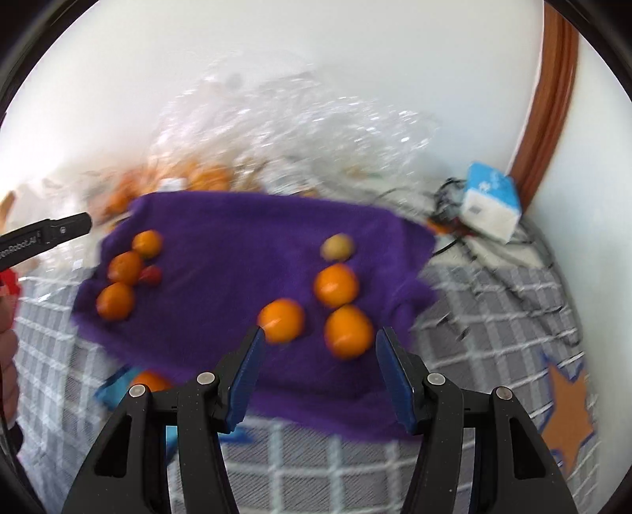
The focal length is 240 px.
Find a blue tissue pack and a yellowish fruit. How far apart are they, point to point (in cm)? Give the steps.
Blue tissue pack: pixel (492, 206), depth ≈ 26.1 cm
Yellowish fruit: pixel (337, 246), depth ≈ 23.1 cm
Gap in the image plane ≈ 22.5 cm
Depth gap = 26.1 - 23.1 = 3.0 cm
Straight-line distance = √(gap in the image plane² + depth gap²) = √(22.5² + 3.0²) = 22.7 cm
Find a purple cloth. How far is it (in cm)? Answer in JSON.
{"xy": [245, 237], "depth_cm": 26.1}
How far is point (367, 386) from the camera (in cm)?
16.7
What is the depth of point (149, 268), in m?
0.207
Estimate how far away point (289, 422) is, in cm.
15.4
